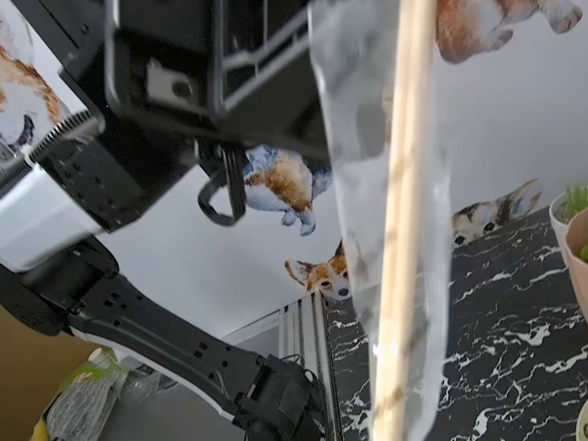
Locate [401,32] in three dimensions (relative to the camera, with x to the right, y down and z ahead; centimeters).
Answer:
(2.4, -3.8, 8.7)

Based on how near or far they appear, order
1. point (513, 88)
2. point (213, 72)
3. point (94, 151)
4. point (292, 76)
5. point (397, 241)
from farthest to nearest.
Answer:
point (513, 88), point (94, 151), point (213, 72), point (292, 76), point (397, 241)

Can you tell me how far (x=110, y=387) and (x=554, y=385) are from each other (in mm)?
768

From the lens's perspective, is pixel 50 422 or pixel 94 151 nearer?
pixel 94 151

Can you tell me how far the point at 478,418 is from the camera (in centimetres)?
40.9

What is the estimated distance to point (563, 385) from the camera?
385mm

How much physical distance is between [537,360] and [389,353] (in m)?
0.462

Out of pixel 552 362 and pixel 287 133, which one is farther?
pixel 552 362

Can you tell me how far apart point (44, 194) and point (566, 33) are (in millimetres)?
679

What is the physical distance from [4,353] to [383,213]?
1129 millimetres

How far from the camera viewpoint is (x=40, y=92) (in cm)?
60.8

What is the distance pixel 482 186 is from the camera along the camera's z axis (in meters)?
0.669

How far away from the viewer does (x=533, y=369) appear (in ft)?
1.374

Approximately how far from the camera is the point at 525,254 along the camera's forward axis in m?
0.567

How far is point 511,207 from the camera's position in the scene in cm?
68.7

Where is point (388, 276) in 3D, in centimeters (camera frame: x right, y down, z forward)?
(2.1, 1.2, 8.5)

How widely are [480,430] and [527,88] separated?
1.627 feet

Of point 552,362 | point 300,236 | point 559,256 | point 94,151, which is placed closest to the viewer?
point 94,151

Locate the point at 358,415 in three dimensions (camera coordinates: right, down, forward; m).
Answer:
(0.089, 0.251, 0.502)

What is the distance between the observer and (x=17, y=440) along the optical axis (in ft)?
3.603

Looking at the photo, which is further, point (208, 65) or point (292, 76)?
point (208, 65)

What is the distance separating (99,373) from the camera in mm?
810

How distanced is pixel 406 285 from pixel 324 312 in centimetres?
65.9
